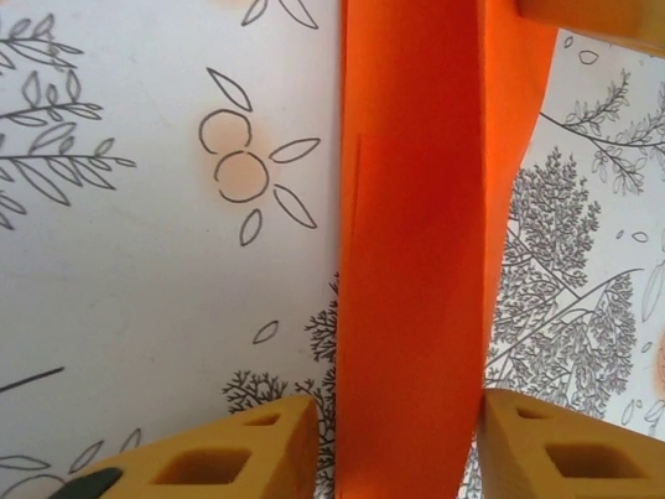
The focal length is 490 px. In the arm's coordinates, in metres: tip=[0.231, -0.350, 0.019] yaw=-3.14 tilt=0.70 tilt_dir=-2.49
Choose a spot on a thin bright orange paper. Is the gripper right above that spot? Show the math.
Thin bright orange paper: pixel (446, 69)
Where the gripper would land: (388, 410)
Offset right in the image ≈ 0.012 m
Offset up in the image ≈ 0.067 m
Image right, in the arm's axes = (cos(yaw), sin(yaw)) = (cos(-3.14), sin(-3.14)) = (-1.000, -0.002)
Image up, in the arm's axes = (-sin(yaw), cos(yaw)) = (0.002, -1.000)
Move = offset right × image right + offset up × image up = 0.012 × (-1.000, -0.002) + 0.067 × (0.002, -1.000) = (-0.012, -0.067) m
Goal = tip + move = (0.231, -0.350) + (-0.012, -0.067) = (0.219, -0.417) m
Length of the move = √((-0.012)² + (-0.067)²) = 0.068 m
Lined up (within 0.02 m)? 0.068 ≥ 0.02, so no
